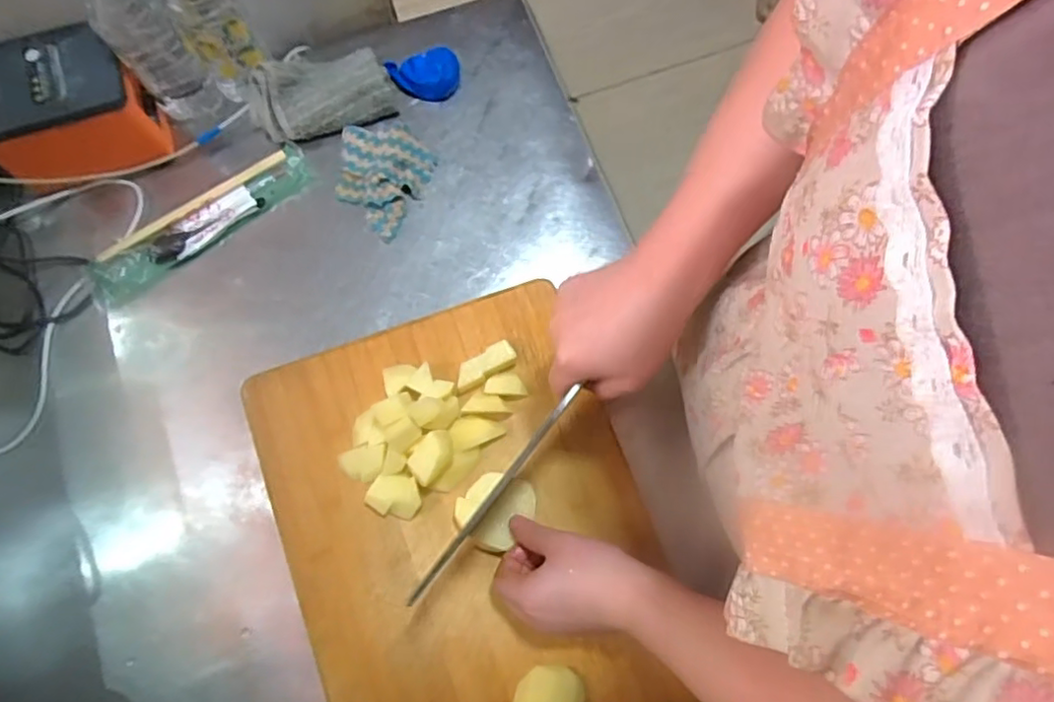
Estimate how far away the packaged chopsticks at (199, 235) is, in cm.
58.5
